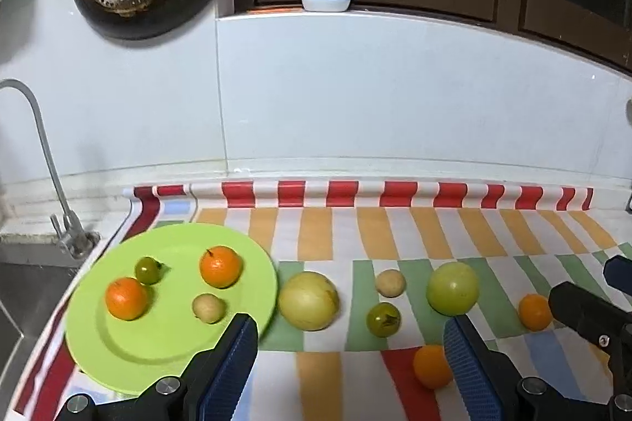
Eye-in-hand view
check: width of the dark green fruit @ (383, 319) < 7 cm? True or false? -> True.
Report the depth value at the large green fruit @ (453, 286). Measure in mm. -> 287 mm.
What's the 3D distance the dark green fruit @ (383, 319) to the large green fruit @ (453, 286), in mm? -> 70 mm.
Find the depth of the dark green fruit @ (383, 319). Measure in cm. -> 27.0 cm.
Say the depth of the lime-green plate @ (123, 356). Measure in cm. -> 22.8 cm.
